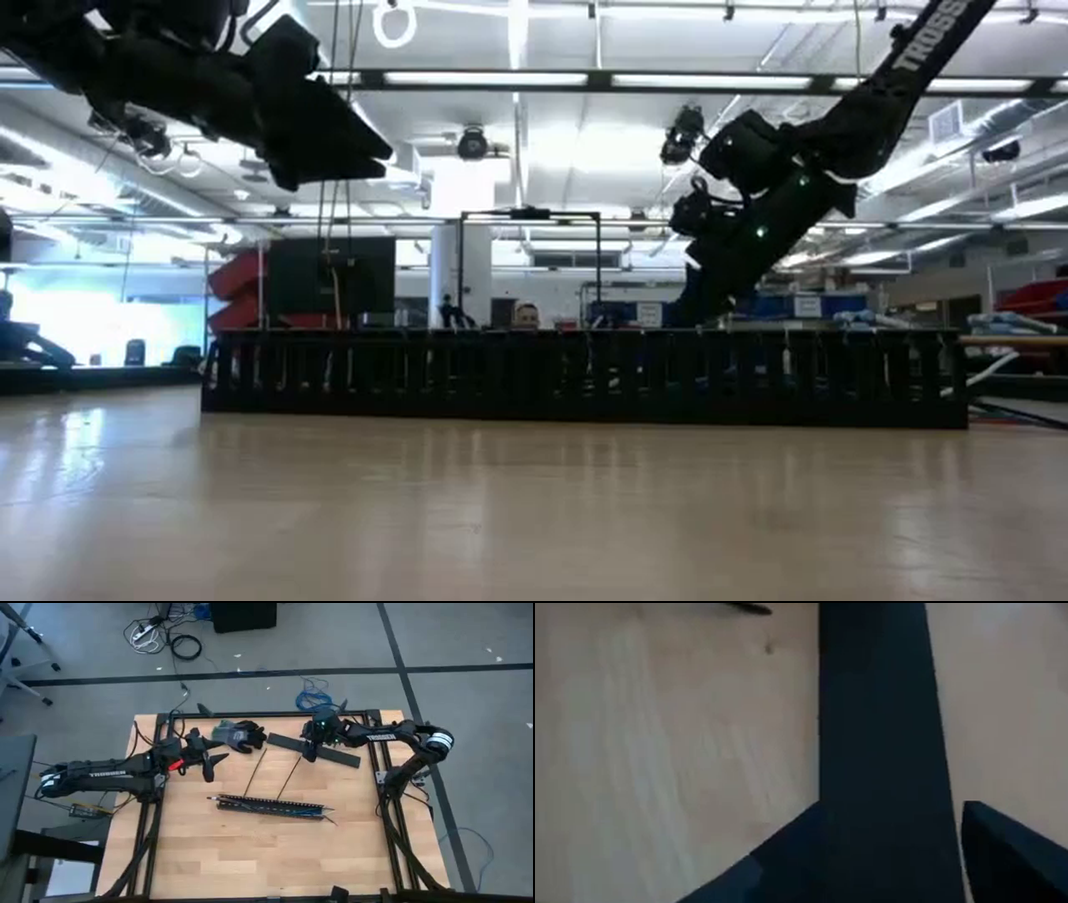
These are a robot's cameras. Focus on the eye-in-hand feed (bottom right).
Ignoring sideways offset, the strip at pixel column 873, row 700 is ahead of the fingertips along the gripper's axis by 9 centimeters.
